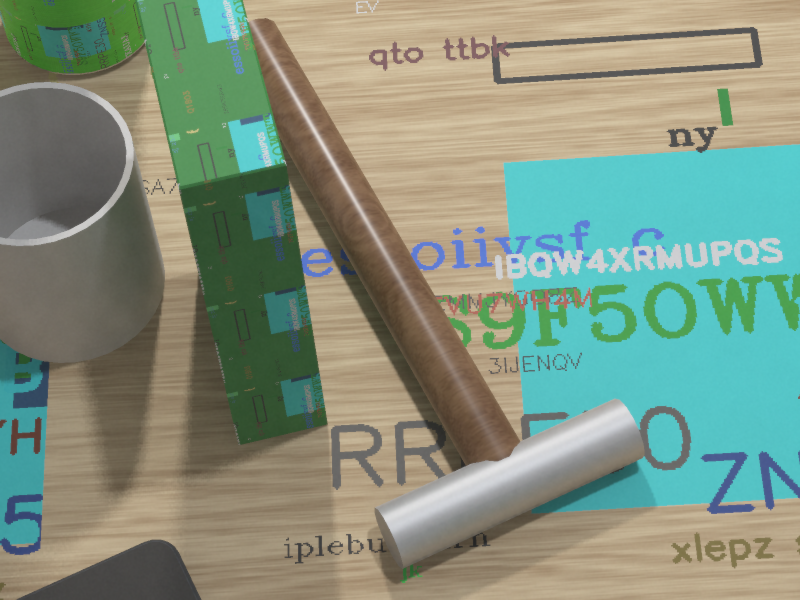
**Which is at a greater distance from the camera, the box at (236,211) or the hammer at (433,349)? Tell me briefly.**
The hammer is deeper.

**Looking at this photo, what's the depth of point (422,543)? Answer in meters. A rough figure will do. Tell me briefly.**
Point (422,543) sits about 0.89 meters away.

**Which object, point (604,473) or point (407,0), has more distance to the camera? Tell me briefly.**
Point (407,0), by depth.

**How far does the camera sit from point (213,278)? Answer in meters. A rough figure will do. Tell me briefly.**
Around 0.83 meters.

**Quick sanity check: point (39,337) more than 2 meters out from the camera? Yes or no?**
No.

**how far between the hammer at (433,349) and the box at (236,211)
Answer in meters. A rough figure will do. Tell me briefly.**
Best guess: 0.16 meters.

